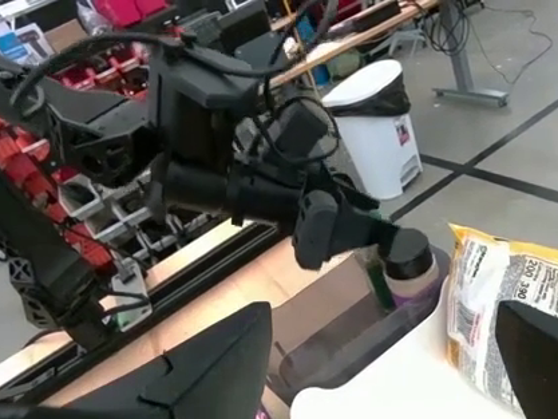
Suppose the dark lid gets nudged to the right in the picture; would it end up more centred?
(A) yes
(B) no
Answer:
B
Is the dark lid inside a full-height crop that spans from the image's left edge to the gripper?
(A) no
(B) yes
Answer:
A
